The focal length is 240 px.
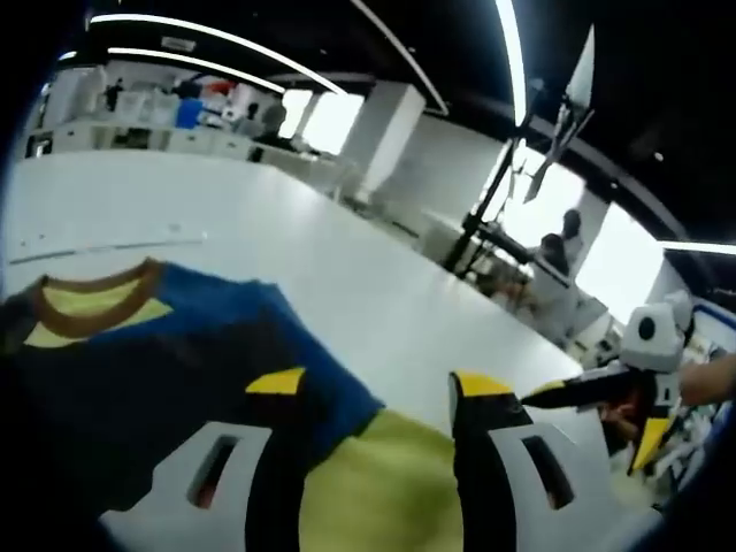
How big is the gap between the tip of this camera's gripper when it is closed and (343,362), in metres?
0.062

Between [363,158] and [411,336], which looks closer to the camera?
[411,336]

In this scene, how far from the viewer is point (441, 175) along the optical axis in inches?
171.75

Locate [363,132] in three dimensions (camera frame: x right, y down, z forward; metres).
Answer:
(-0.242, -2.420, 3.826)

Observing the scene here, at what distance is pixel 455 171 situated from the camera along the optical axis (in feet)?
13.905

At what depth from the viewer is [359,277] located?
32.6 cm

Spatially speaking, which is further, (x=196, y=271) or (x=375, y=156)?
(x=375, y=156)

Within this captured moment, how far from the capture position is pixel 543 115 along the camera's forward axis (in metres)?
2.461

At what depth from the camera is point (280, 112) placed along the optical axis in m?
3.105

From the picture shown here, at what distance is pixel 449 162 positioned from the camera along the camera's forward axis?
168.43 inches

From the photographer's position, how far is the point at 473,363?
0.248 m

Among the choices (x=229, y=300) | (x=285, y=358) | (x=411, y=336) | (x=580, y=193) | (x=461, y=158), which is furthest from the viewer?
(x=461, y=158)

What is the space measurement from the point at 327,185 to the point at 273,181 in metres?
1.808

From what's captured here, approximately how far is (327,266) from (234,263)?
0.123 metres

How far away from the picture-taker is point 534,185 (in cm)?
129.6

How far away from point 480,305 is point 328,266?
0.302m

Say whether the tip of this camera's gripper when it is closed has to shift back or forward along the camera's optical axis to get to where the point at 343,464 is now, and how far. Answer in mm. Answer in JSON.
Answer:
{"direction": "back", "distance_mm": 24}

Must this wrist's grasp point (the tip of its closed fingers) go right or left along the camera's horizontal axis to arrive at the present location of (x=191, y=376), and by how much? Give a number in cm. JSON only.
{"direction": "left", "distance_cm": 10.3}

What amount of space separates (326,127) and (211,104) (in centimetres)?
314.7

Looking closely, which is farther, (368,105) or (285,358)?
(368,105)

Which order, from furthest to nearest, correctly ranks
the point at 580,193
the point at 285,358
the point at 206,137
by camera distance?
the point at 580,193 → the point at 206,137 → the point at 285,358

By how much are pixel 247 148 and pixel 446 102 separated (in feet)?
12.369

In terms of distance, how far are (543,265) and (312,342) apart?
0.591 meters

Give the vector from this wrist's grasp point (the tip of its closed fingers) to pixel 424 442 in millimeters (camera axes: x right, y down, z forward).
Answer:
(34, 63, 6)

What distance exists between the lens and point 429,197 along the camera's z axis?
4491 mm

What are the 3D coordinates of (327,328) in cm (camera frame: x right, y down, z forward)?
(-4.4, 5.0, 20.6)

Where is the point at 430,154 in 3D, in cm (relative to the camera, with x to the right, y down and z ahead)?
(105.1, -229.9, 440.7)
